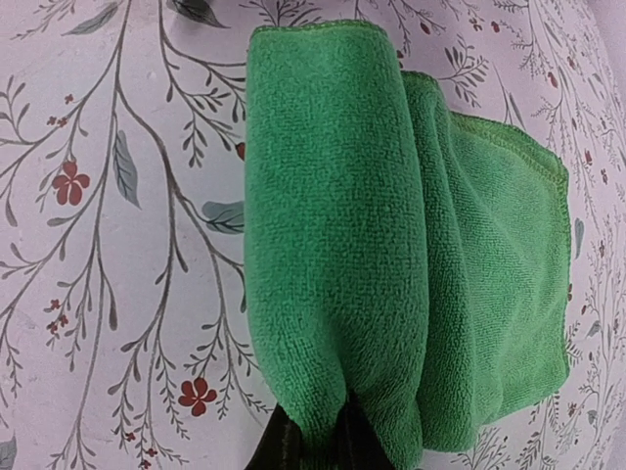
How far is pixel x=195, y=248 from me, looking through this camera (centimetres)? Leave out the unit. 11.0
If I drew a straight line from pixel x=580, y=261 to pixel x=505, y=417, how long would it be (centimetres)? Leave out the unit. 13.0
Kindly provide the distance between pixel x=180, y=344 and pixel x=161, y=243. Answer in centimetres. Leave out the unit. 3.5
